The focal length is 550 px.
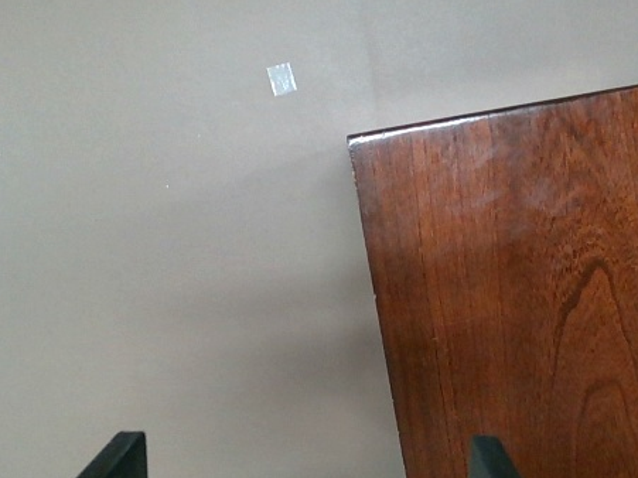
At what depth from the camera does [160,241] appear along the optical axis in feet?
1.962

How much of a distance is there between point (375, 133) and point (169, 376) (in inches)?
15.59

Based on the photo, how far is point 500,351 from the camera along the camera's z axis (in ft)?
1.258

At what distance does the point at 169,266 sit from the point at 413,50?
344 mm

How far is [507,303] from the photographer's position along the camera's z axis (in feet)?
1.240

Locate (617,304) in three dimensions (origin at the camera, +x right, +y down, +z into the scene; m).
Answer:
(0.210, 0.046, 0.374)

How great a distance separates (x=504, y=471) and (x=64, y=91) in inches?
23.13

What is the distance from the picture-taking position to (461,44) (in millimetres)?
551

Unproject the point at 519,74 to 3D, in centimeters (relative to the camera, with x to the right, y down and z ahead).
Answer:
(20.6, -16.9, 55.1)

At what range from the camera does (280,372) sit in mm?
612

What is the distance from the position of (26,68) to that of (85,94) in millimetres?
66

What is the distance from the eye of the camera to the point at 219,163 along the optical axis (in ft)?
1.909

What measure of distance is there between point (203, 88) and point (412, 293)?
329 millimetres

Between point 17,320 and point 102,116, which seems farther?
point 17,320

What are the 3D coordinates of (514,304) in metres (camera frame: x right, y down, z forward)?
(0.137, 0.046, 0.378)

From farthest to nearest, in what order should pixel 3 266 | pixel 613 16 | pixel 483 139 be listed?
pixel 3 266
pixel 613 16
pixel 483 139

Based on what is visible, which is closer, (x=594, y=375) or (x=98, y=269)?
(x=594, y=375)

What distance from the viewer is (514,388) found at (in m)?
0.387

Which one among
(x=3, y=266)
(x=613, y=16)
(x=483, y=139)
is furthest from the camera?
(x=3, y=266)

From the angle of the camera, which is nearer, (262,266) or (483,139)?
(483,139)

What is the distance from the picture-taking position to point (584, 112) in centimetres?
35.6

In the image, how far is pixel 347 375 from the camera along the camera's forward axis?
608 millimetres

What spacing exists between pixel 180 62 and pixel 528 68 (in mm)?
357
